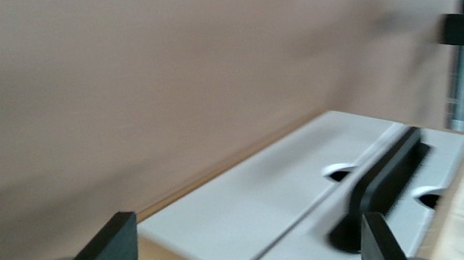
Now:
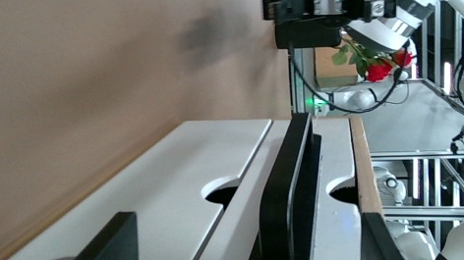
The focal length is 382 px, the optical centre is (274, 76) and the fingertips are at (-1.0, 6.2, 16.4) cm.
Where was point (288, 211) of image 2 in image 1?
[365, 197]
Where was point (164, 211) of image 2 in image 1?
[295, 177]
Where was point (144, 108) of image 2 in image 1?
[298, 95]
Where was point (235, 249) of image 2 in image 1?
[334, 212]
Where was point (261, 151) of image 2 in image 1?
[376, 149]
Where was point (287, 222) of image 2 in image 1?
[363, 204]
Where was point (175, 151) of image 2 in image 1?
[313, 135]
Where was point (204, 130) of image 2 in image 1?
[340, 121]
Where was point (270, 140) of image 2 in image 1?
[387, 142]
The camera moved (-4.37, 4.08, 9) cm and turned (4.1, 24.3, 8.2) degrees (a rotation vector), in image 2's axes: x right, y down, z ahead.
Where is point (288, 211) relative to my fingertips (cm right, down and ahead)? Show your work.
Same point in image 1: (365, 197)
Lens distortion: small
Corrected for the turn = (365, 197) rotated by (-4.1, -24.3, -8.2) degrees = (220, 223)
Parallax in x = 220 - 288 = -68 px
Pixels from centre = 220 - 274 = -54 px
Depth = (focal length × move right - pixels from centre × move ahead) / parallax = (382 × (-4.37) - (-54) × 9) / (-68) = (-1669.34 - (-486)) / (-68) = -1183.34 / (-68) = 17.4 cm
Right of the camera = (x - centre x) × depth / focal length = (288 - 274) × 17.4 / 382 = 0.6 cm
Down from the camera = (y - centre y) × depth / focal length = (211 - 76) × 17.4 / 382 = 6.1 cm
From the fingertips = (right, down, depth) - fingertips = (0.6, 6.1, 17.4) - (-1.0, 6.2, 16.4) = (1.6, -0.1, 1.0) cm
Between the fingers? maybe
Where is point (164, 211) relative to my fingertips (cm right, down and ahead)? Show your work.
Same point in image 1: (295, 177)
Lens distortion: small
Corrected for the turn = (295, 177) rotated by (-4.1, -24.3, -8.2) degrees = (144, 222)
Parallax in x = 144 - 164 = -20 px
Pixels from centre = 144 - 274 = -130 px
Depth = (focal length × move right - pixels from centre × move ahead) / parallax = (382 × (-4.37) - (-130) × 9) / (-20) = (-1669.34 - (-1170)) / (-20) = -499.34 / (-20) = 25.0 cm
Right of the camera = (x - centre x) × depth / focal length = (164 - 274) × 25.0 / 382 = -7.2 cm
Down from the camera = (y - centre y) × depth / focal length = (211 - 76) × 25.0 / 382 = 8.8 cm
From the fingertips = (right, down, depth) - fingertips = (-7.2, 8.8, 25.0) - (-1.0, 6.2, 16.4) = (-6.2, 2.6, 8.6) cm
Between the fingers? no
